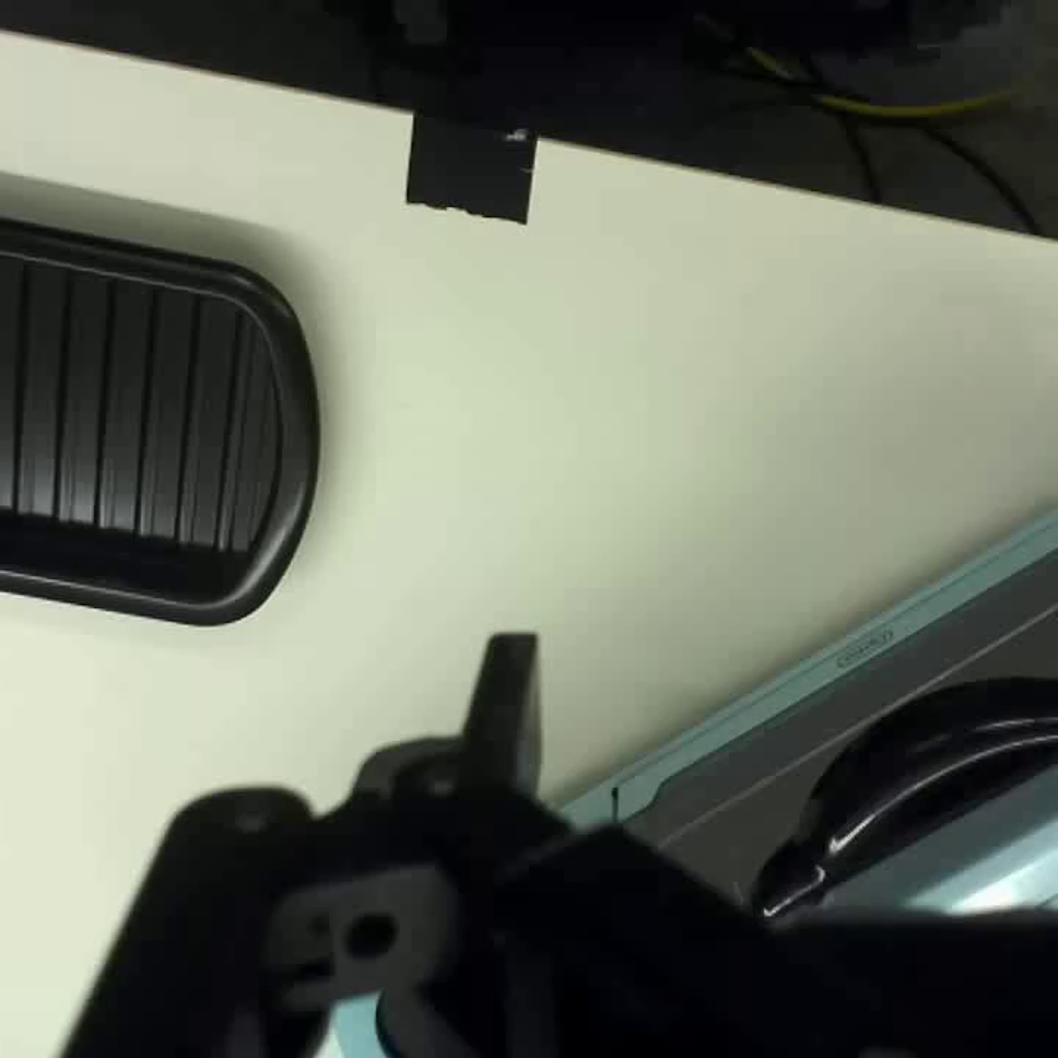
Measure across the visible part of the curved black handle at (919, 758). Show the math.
Physical span ≈ 3.7 cm
Edges: (891, 709), (952, 816)
Span in pixels = √((952 − 891)² + (816 − 709)²) = 123 px
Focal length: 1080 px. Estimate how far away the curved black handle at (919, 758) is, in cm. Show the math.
Distance from the camera = focal length × physical span / span in pixels = 1080 × 3.7 / 123 = 32.5 cm
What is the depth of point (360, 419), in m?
0.466
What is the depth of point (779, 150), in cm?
117.5
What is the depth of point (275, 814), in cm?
10.9
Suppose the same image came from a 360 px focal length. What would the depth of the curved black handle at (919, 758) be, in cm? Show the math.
Distance from the camera = focal length × physical span / span in pixels = 360 × 3.7 / 123 = 10.8 cm
